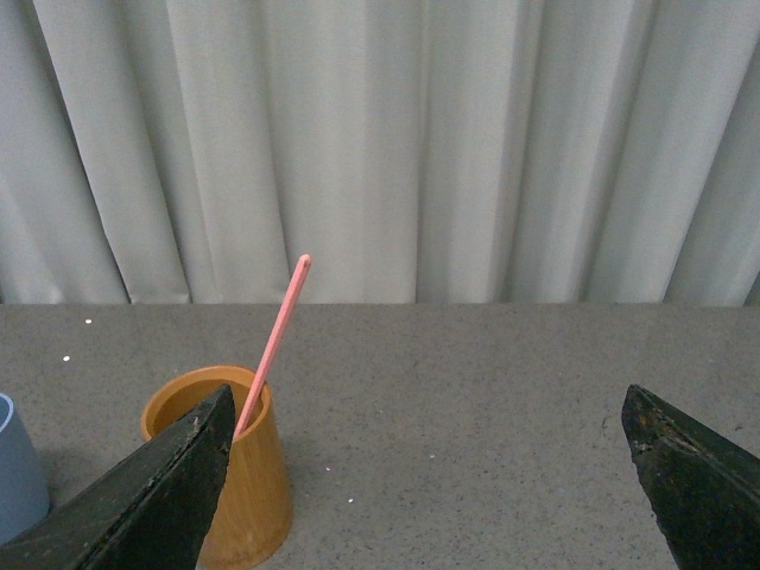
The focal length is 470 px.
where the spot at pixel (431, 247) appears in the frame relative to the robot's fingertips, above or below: above
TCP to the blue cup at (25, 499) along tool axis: 6 inches
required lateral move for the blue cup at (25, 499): left
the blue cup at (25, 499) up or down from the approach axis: down
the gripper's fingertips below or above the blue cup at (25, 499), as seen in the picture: above
